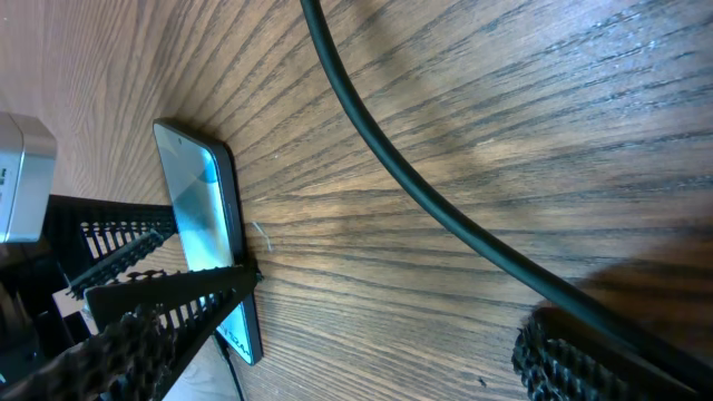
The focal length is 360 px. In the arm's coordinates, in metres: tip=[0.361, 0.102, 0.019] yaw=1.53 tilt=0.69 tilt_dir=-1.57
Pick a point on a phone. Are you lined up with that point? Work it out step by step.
Phone: pixel (196, 157)
Spot straight below the gripper: (419, 270)
Error right in the image ≈ -0.129 m
Error up in the image ≈ 0.012 m
Image right, in the arm's axes = (cos(yaw), sin(yaw)) = (cos(1.53), sin(1.53)) = (0.041, 0.999)
Image up, in the arm's axes = (-sin(yaw), cos(yaw)) = (-0.999, 0.041)
Move = error right · image right + error up · image up = -0.129 · (0.041, 0.999) + 0.012 · (-0.999, 0.041) = (-0.017, -0.128) m
Target = tip + move = (0.361, 0.102) + (-0.017, -0.128) = (0.344, -0.026) m
Distance to move = √((-0.017)² + (-0.128)²) = 0.129 m
Lined up (within 0.02 m)? 0.129 ≥ 0.02, so no
